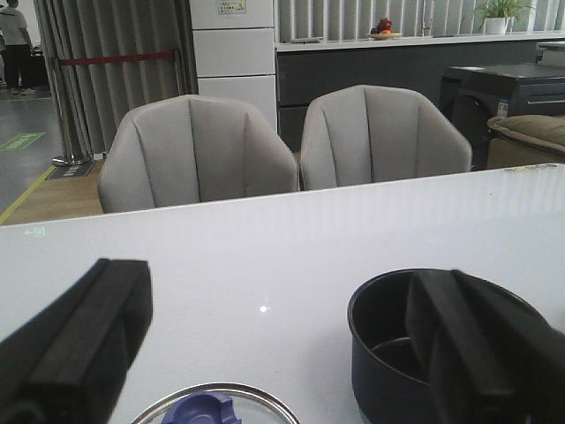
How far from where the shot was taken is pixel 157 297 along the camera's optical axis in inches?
23.32

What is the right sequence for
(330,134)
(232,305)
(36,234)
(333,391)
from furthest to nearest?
(330,134)
(36,234)
(232,305)
(333,391)

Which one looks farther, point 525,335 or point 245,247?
point 245,247

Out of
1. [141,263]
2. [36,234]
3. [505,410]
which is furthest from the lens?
[36,234]

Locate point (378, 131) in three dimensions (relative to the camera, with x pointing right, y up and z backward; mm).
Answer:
(278, 183, -1272)

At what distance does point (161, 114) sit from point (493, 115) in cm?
162.0

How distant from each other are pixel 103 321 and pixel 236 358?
416 mm

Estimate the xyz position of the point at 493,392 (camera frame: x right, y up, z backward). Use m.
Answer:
(0.038, -0.035, -0.078)

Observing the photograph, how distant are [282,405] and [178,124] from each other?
88.0 cm

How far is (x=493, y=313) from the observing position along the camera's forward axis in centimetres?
9.1

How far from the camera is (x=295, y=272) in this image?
64.0 centimetres

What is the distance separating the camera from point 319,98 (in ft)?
4.153

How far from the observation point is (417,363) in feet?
1.488

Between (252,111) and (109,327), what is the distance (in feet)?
3.687

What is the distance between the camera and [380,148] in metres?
1.275

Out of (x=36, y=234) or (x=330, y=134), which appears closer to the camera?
(x=36, y=234)

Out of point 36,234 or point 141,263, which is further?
point 36,234

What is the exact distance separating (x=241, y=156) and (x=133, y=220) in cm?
40.6

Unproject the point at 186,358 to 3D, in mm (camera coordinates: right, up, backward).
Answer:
(-106, -180, -480)

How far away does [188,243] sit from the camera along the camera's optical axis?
73.7 cm

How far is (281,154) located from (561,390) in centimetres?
106.3

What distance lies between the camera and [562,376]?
0.072 m

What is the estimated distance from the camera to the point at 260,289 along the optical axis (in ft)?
1.972
